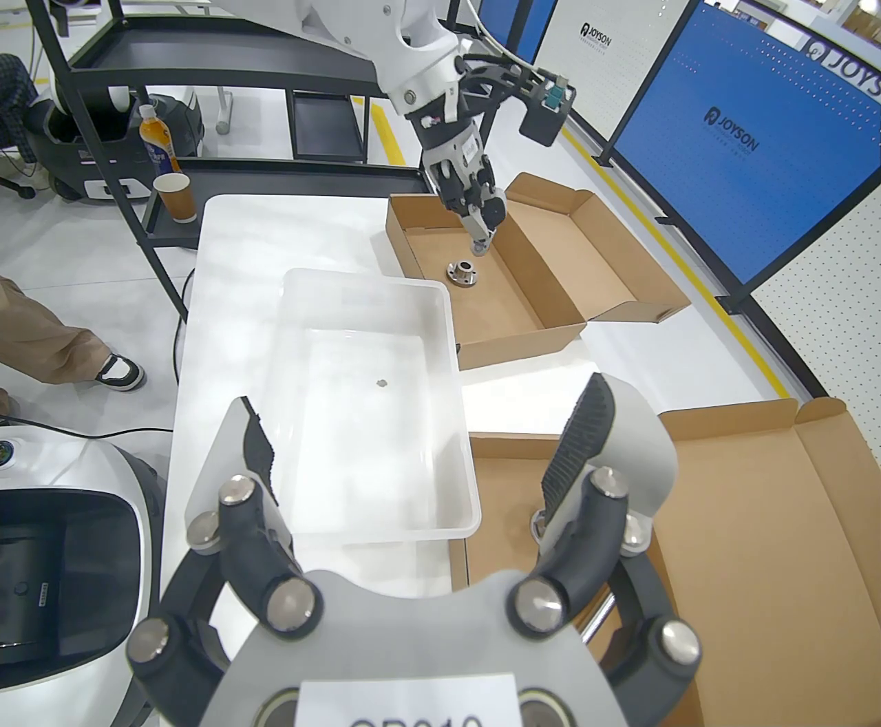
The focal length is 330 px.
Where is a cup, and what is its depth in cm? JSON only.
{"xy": [175, 193], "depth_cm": 74.5}
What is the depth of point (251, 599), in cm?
6.1
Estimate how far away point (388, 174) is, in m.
0.945
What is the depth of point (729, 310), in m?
1.732
